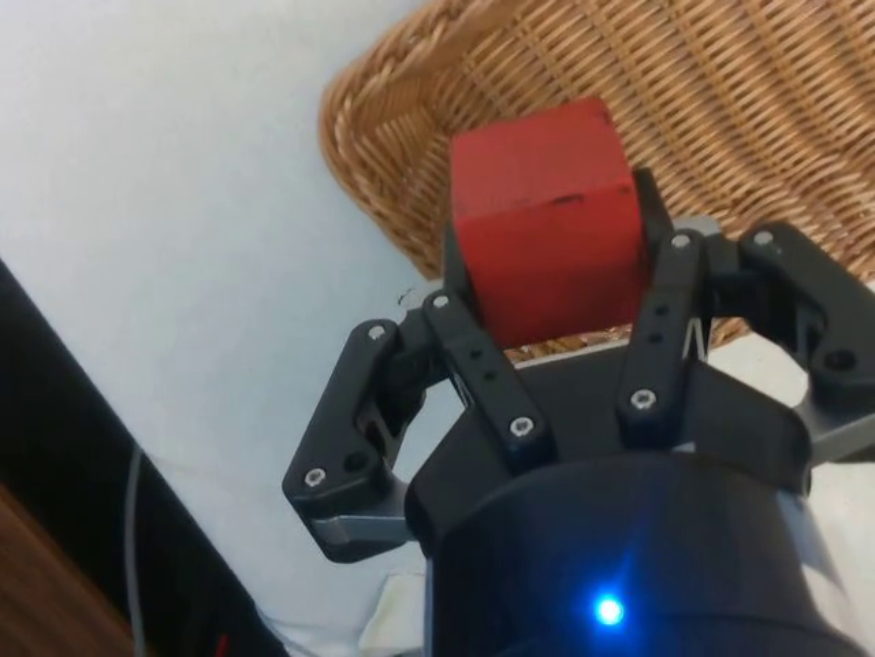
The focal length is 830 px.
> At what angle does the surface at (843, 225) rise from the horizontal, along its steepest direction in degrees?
~74°
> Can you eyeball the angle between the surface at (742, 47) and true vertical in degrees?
~88°
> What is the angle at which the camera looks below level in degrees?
~47°
